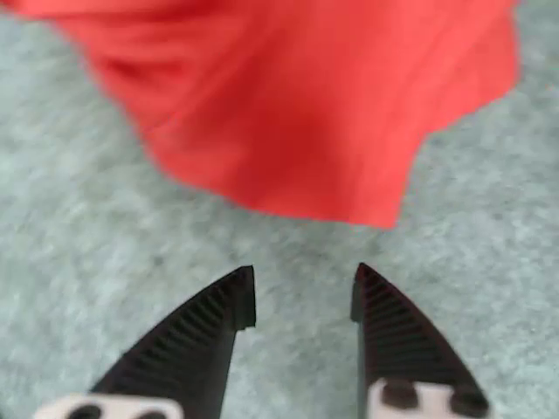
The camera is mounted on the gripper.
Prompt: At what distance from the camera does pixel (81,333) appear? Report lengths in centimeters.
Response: approximately 18.4 cm

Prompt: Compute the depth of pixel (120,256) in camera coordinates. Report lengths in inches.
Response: approximately 6.9 in

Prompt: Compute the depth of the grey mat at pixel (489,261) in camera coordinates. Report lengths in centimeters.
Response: approximately 16.0 cm

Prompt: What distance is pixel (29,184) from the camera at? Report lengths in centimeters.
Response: approximately 17.1 cm

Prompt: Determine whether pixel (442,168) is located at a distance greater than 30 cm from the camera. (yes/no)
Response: no

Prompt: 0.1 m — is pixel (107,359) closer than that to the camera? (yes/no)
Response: no

